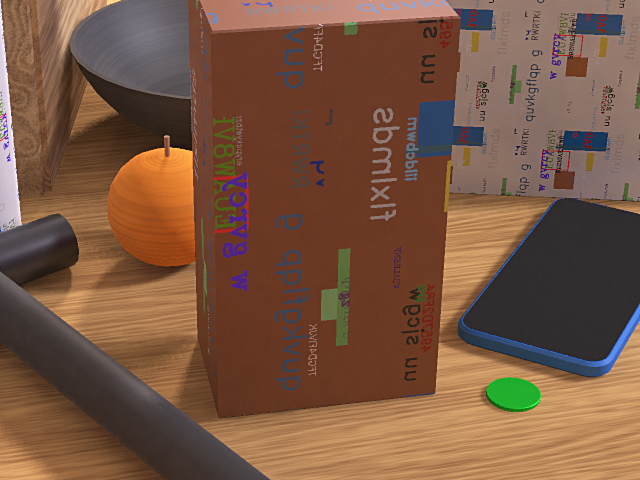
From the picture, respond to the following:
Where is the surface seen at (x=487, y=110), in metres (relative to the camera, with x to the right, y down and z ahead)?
(0.088, -0.068, 0.761)

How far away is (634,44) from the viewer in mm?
738

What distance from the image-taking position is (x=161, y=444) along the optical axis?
0.55 metres

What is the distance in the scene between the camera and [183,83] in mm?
896

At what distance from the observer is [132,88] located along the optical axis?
2.533ft

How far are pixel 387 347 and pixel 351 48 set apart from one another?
13.5 centimetres

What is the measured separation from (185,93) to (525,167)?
227mm

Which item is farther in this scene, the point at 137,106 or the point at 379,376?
the point at 137,106

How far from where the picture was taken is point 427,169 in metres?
0.57

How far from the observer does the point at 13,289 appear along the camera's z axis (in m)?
0.64

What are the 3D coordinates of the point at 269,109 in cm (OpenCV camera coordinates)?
(-1.9, -4.8, 54.0)

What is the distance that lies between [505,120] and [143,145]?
0.21 m

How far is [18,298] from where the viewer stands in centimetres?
63.6

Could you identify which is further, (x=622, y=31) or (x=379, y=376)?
(x=622, y=31)

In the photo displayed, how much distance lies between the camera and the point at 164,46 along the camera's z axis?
0.90 m

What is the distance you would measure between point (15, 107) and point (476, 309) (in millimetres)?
263

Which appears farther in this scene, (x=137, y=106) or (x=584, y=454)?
(x=137, y=106)
